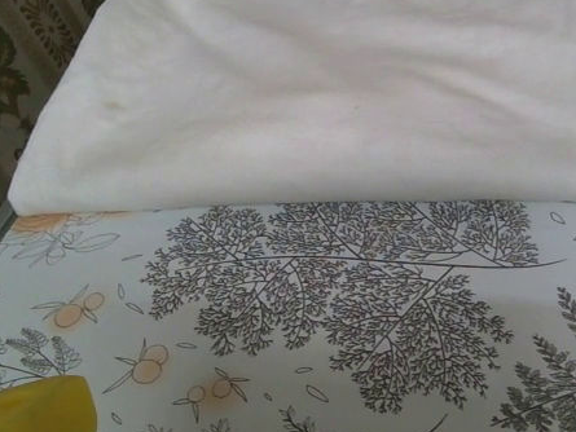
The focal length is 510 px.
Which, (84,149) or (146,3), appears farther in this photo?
(146,3)

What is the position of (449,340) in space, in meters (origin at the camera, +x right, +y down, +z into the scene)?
(0.054, 0.042, 0.166)

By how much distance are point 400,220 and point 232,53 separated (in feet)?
0.44

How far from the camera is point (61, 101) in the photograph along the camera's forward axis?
25.9 cm

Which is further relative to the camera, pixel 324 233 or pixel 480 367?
pixel 324 233

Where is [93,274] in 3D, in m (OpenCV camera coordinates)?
(-0.082, 0.025, 0.223)

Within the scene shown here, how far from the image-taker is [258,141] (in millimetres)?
208

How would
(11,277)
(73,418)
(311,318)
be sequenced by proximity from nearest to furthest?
1. (73,418)
2. (311,318)
3. (11,277)

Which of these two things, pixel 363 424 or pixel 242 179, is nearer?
pixel 363 424

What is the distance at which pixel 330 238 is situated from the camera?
206mm

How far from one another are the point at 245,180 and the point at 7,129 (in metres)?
0.23

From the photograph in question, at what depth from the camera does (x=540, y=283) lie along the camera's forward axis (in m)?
0.17

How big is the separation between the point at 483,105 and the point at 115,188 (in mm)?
162

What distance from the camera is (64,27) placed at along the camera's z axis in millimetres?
401

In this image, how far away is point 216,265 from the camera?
211mm

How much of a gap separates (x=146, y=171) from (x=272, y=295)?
80 millimetres

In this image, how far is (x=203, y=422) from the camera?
0.17m

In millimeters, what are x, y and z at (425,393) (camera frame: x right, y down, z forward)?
(43, 56, 156)

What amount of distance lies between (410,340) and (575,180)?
3.31 inches

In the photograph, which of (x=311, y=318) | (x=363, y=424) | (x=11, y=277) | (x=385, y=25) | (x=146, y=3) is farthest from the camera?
(x=146, y=3)

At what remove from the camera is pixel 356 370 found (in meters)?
0.17

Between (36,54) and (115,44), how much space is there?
0.13 metres

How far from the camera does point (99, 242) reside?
23.5 cm
